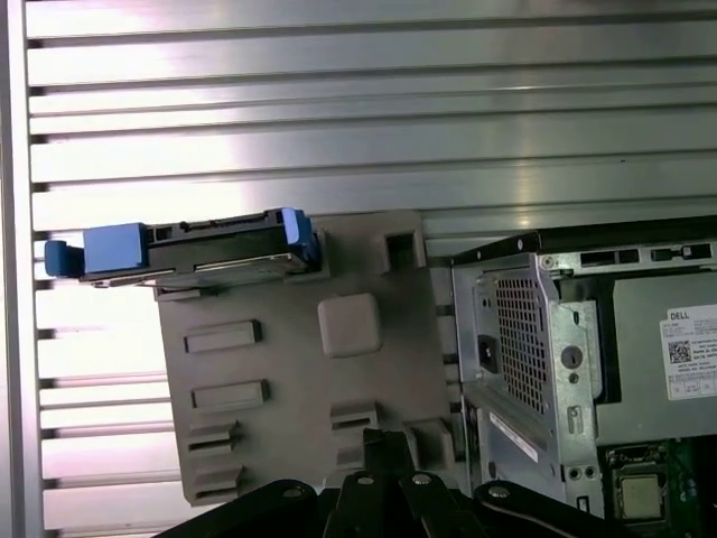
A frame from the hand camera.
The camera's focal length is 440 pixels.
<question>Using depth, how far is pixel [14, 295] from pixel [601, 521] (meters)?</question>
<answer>about 0.419 meters</answer>
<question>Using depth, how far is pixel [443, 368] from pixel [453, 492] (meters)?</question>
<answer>about 0.246 meters</answer>
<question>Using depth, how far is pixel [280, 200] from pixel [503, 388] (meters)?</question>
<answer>about 0.220 meters</answer>
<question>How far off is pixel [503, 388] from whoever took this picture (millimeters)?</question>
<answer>about 294 millimeters</answer>
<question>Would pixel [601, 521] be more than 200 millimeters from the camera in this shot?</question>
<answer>nope</answer>
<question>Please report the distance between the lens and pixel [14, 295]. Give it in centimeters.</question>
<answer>about 35.1 centimeters</answer>
